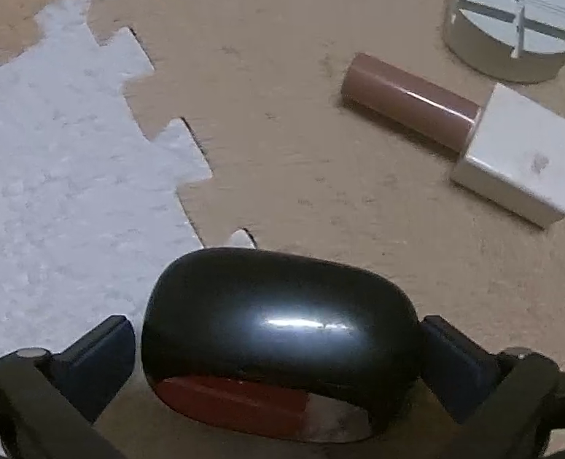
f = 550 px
> need distance the surface at (57, 90) to the surface at (167, 83)
(Unit: meters) Format: JSON
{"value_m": 0.044}
> Out of the surface at (299, 363) and the surface at (57, 0), which one is the farther away? Format: JSON
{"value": "surface at (57, 0)"}
> Give the 3D distance separating the surface at (369, 66) and the surface at (291, 101). (Unit: meters) Format: JSON
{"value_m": 0.031}
> How far away does the surface at (402, 132) sit from the point where this was shot, in meters? Format: JSON
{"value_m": 0.182}
> Depth estimate for the surface at (167, 83), please. (Unit: meters) Format: JSON
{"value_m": 0.190}
> The surface at (369, 66) — depth, in meters? Format: JSON
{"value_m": 0.171}
